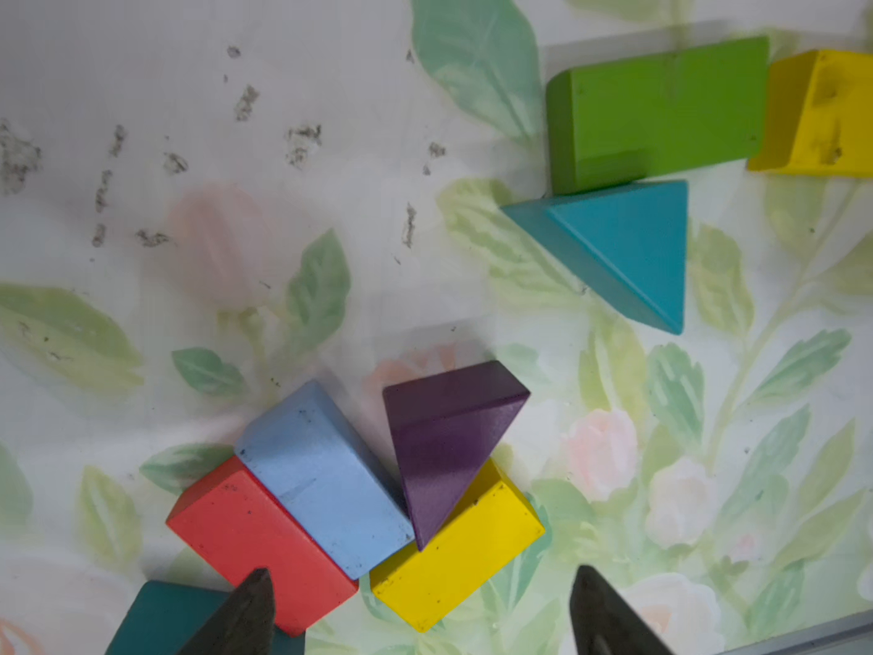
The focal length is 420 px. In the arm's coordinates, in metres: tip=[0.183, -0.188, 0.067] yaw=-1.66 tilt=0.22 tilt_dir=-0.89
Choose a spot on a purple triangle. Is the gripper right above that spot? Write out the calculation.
Purple triangle: at (450, 413)
Spot straight below the gripper: (412, 508)
Error right in the image ≈ 0.012 m
Error up in the image ≈ 0.027 m
Image right, in the arm's axes = (cos(yaw), sin(yaw)) = (cos(-1.66), sin(-1.66)) = (-0.089, -0.996)
Image up, in the arm's axes = (-sin(yaw), cos(yaw)) = (0.996, -0.089)
Move = error right * image right + error up * image up = 0.012 * (-0.089, -0.996) + 0.027 * (0.996, -0.089) = (0.026, -0.014) m
Goal = tip + move = (0.183, -0.188) + (0.026, -0.014) = (0.209, -0.202) m
Length of the move = sqrt(0.026^2 + (-0.014)^2) = 0.030 m
Lined up (within 0.02 m)? 0.030 >= 0.02, so no
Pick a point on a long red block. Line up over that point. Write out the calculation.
Long red block: at (228, 516)
Spot straight below the gripper: (412, 508)
Error right in the image ≈ -0.055 m
Error up in the image ≈ -0.004 m
Image right, in the arm's axes = (cos(yaw), sin(yaw)) = (cos(-1.66), sin(-1.66)) = (-0.089, -0.996)
Image up, in the arm's axes = (-sin(yaw), cos(yaw)) = (0.996, -0.089)
Move = error right * image right + error up * image up = -0.055 * (-0.089, -0.996) + (-0.004) * (0.996, -0.089) = (0.001, 0.055) m
Goal = tip + move = (0.183, -0.188) + (0.001, 0.055) = (0.184, -0.133) m
Length of the move = sqrt(0.001^2 + 0.055^2) = 0.055 m
Lined up to begin with (within 0.02 m)? 0.055 >= 0.02, so no
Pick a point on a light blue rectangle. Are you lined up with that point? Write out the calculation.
Light blue rectangle: at (302, 449)
Spot straight below the gripper: (412, 508)
Error right in the image ≈ -0.031 m
Error up in the image ≈ 0.015 m
Image right, in the arm's axes = (cos(yaw), sin(yaw)) = (cos(-1.66), sin(-1.66)) = (-0.089, -0.996)
Image up, in the arm's axes = (-sin(yaw), cos(yaw)) = (0.996, -0.089)
Move = error right * image right + error up * image up = -0.031 * (-0.089, -0.996) + 0.015 * (0.996, -0.089) = (0.018, 0.030) m
Goal = tip + move = (0.183, -0.188) + (0.018, 0.030) = (0.201, -0.158) m
Length of the move = sqrt(0.018^2 + 0.030^2) = 0.035 m
Lined up (within 0.02 m)? 0.035 >= 0.02, so no
